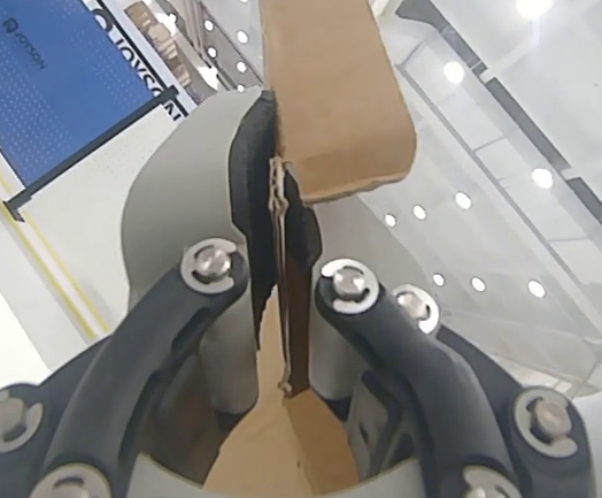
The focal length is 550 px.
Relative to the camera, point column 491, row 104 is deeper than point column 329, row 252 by 5.67 m.
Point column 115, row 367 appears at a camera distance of 0.08 m.
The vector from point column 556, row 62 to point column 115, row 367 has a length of 5.49 m.
